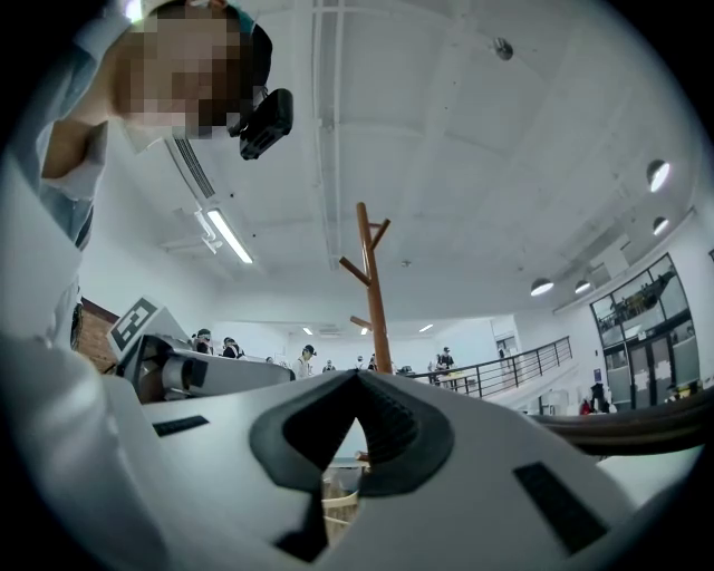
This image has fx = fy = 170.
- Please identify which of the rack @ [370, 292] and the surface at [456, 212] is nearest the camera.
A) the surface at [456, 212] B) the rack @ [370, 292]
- B
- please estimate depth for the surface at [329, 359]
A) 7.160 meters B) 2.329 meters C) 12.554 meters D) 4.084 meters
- D
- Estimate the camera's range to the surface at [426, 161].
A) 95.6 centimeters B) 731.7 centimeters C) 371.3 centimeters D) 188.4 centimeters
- D
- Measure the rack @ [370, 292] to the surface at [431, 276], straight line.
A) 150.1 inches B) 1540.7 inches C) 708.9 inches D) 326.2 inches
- A
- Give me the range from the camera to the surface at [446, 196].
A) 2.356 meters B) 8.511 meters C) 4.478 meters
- A
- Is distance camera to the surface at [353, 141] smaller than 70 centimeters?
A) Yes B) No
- B
